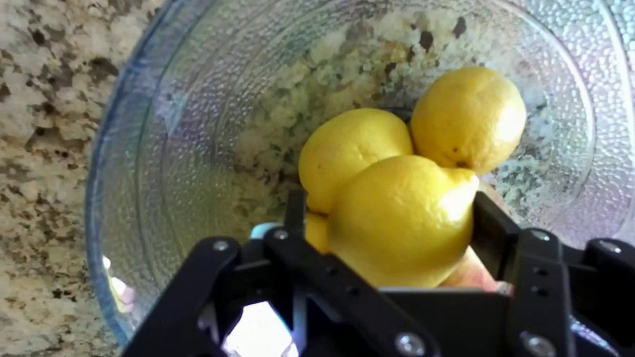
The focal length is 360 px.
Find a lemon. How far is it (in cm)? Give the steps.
Location: (470, 112)
Edge pixels: (424, 95), (517, 145)
Size in pixels = sqrt((517 - 424)**2 + (145 - 95)**2) = 106 px
Real size ~ 5.5 cm
Distance = focal length * real size / size in pixels = 360 * 5.5 / 106 = 18.7 cm
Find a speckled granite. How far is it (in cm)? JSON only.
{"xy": [67, 37], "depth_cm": 19.0}
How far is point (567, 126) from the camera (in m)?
0.261
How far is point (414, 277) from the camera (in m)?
0.154
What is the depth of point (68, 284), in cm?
25.2
